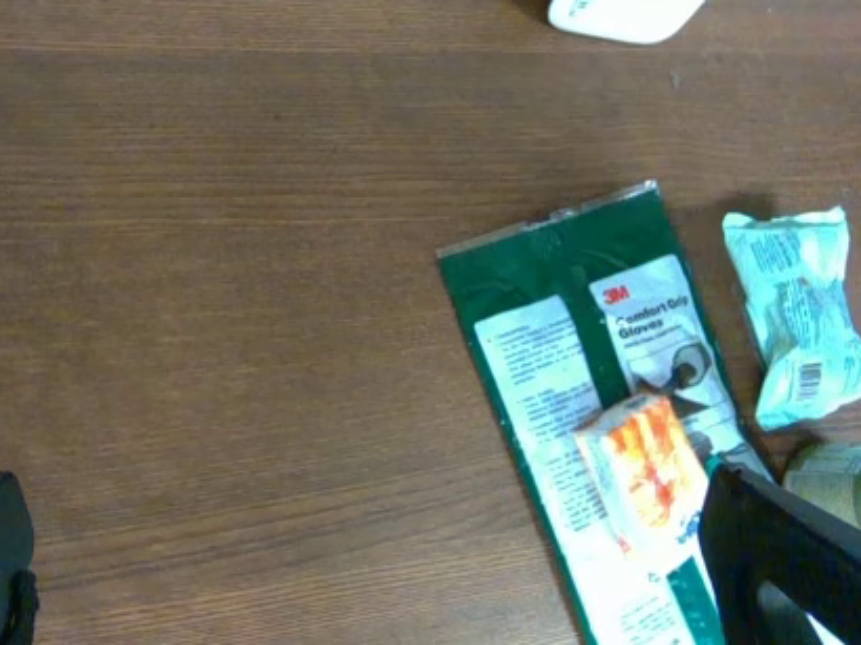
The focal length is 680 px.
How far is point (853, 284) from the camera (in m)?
0.44
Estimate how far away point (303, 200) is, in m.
0.37
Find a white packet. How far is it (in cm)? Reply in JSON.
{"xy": [790, 248], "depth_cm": 38.3}
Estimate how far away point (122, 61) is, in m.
0.37
